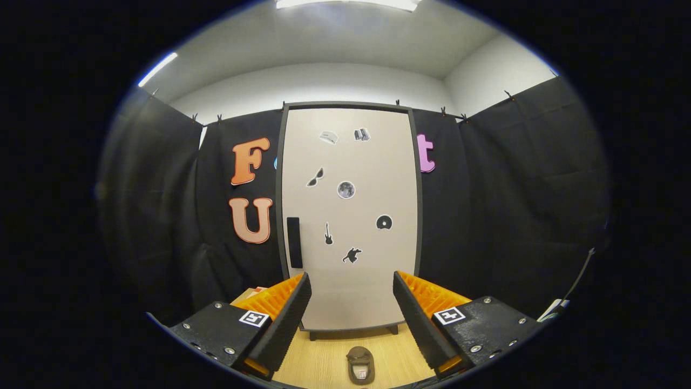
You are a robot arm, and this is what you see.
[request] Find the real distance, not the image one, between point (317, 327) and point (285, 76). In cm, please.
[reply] 182.9
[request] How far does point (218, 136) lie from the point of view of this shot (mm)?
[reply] 904
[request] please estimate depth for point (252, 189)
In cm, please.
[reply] 93.5
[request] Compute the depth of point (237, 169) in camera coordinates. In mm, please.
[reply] 925
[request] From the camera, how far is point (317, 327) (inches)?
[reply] 16.9
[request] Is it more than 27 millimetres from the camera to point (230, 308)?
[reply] yep
